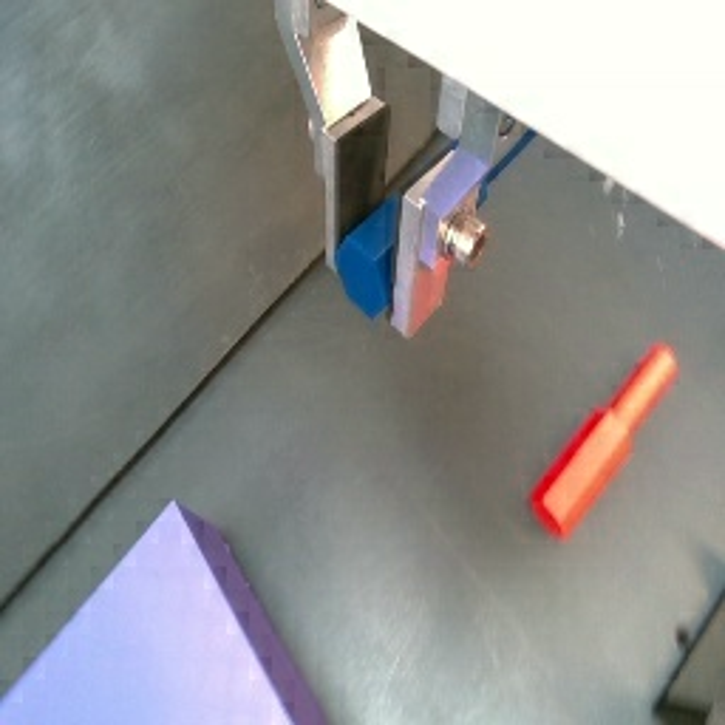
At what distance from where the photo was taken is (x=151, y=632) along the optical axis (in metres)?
0.206

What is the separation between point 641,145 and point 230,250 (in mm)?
269

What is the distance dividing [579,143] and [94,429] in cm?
29.8

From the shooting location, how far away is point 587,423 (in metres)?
0.244

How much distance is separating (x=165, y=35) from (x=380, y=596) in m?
0.278

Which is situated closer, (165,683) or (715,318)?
(165,683)

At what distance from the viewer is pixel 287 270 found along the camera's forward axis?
0.315 metres

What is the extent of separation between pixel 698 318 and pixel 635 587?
131 millimetres

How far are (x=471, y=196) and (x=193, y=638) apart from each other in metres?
0.186

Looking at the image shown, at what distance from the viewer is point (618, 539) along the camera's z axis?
0.234 meters

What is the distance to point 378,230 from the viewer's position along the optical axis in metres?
0.145

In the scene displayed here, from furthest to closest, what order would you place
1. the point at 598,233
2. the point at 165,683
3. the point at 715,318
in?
the point at 598,233 > the point at 715,318 > the point at 165,683

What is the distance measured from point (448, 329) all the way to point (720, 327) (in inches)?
6.28

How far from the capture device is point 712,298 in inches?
10.61

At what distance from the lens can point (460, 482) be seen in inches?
10.18

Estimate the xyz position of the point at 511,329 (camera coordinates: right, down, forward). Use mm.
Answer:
(101, -17, 285)

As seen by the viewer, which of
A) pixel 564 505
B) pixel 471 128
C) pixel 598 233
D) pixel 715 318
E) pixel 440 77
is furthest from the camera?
pixel 440 77

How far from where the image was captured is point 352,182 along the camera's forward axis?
14.1 centimetres

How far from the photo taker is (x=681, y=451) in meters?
0.243

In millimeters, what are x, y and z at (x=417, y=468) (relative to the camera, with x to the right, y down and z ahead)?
(38, 46, 266)

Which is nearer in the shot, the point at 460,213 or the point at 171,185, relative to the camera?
the point at 460,213

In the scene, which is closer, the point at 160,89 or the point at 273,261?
the point at 160,89

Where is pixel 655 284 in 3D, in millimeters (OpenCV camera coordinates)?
(191, -39, 279)
